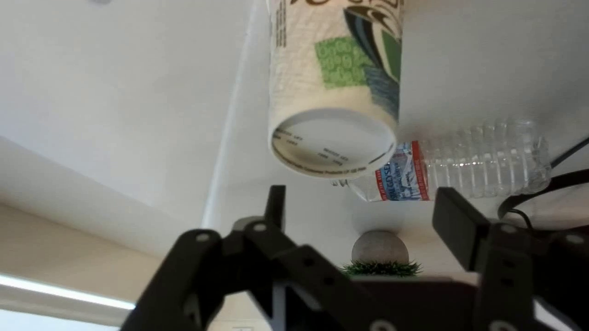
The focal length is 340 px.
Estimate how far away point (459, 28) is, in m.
0.23
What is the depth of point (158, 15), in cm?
23.3
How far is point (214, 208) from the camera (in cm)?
52.8
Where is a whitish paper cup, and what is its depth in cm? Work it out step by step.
Position in the image: (336, 36)
Edge pixels: (270, 88), (398, 89)
Apparent size = sqrt((398 - 270)^2 + (89 - 88)^2) = 128 px
True size ≈ 5.8 cm
Distance = focal length * true size / apparent size = 340 * 5.8 / 128 = 15.4 cm
